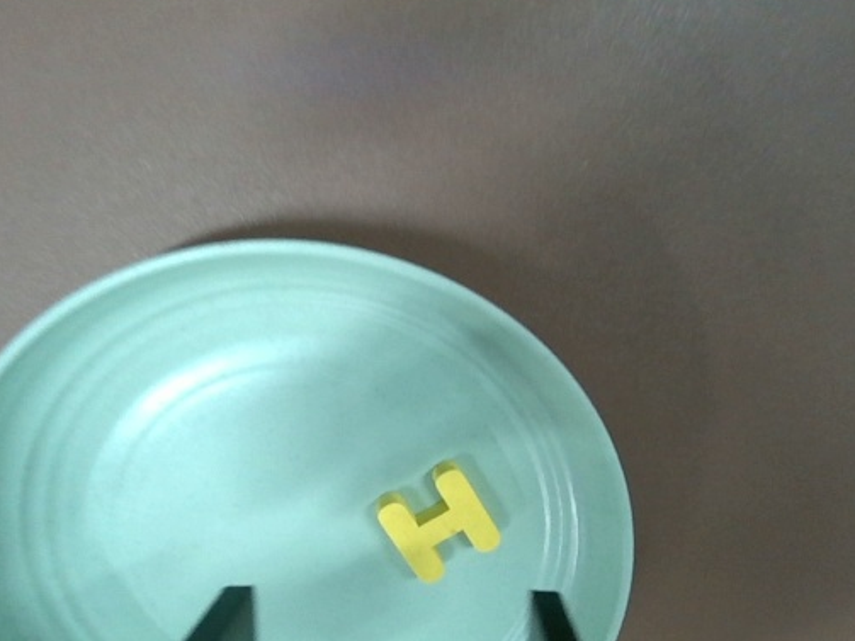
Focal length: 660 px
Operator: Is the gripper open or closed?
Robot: Open
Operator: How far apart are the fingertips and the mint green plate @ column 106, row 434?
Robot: I estimate 10.6 cm.
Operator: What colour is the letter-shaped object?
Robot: Yellow
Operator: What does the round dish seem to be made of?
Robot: Plastic or glazed ceramic
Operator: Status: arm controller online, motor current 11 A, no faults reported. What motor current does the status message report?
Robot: 11 A
